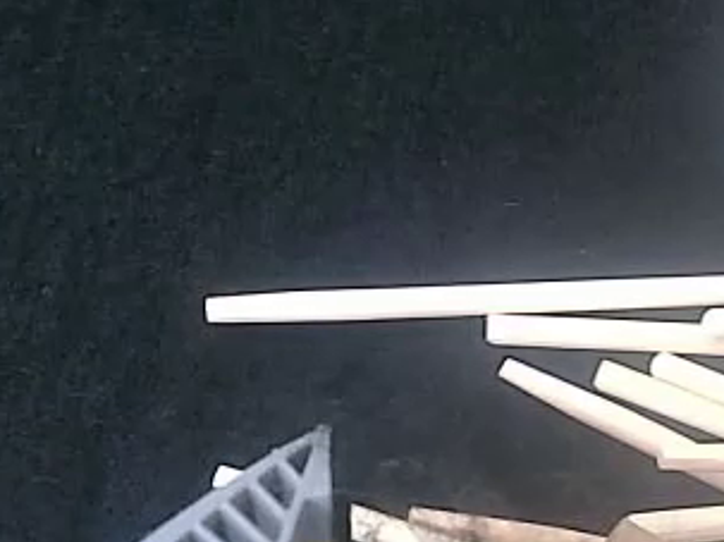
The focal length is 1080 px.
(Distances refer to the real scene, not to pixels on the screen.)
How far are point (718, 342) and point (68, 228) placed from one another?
0.400 ft

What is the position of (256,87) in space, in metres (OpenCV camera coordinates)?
(-0.020, -0.036, 0.216)

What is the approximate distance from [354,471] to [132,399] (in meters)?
0.041

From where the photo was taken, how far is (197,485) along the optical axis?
0.624ft

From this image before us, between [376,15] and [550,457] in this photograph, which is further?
[376,15]

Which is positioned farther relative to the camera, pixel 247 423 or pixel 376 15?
pixel 376 15

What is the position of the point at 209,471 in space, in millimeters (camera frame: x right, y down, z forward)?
(-26, 35, 191)

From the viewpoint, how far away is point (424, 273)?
20.2cm

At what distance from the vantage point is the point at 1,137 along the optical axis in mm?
213

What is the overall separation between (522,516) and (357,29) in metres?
0.101

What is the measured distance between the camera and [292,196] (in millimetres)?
208

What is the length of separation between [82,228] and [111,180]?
11mm

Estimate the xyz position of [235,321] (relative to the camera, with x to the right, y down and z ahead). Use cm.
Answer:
(-2.3, 0.9, 20.0)

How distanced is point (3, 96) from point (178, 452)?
0.078 metres

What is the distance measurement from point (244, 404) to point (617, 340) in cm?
6.9

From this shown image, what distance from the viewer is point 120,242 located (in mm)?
205

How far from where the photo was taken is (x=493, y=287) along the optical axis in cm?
20.1

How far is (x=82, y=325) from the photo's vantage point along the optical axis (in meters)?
0.200

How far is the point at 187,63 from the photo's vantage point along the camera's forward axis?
0.217m

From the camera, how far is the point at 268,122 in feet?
0.699
